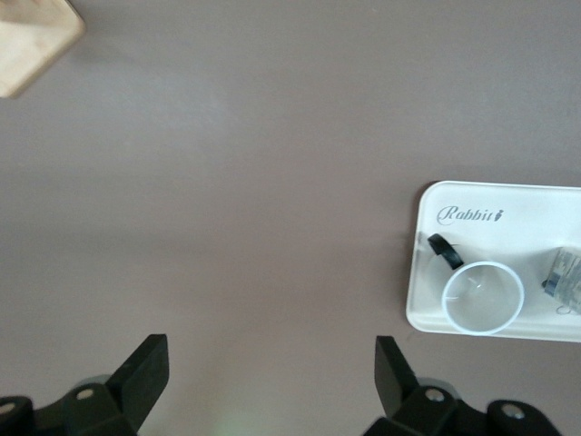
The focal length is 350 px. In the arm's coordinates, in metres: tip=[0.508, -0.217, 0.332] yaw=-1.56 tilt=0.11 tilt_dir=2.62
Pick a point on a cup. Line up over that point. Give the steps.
Cup: pixel (483, 291)
Where the gripper would land: (300, 221)
Offset right in the image ≈ 0.258 m
Offset up in the image ≈ -0.101 m
Image right, in the arm's axes = (cos(yaw), sin(yaw)) = (cos(-1.56), sin(-1.56)) = (0.011, -1.000)
Image up, in the arm's axes = (-sin(yaw), cos(yaw)) = (1.000, 0.011)
Move = offset right * image right + offset up * image up = 0.258 * (0.011, -1.000) + (-0.101) * (1.000, 0.011) = (-0.098, -0.259) m
Goal = tip + move = (0.508, -0.217) + (-0.098, -0.259) = (0.410, -0.476) m
Length of the move = sqrt((-0.098)^2 + (-0.259)^2) = 0.277 m
Lined up already (within 0.02 m)? 0.277 >= 0.02, so no
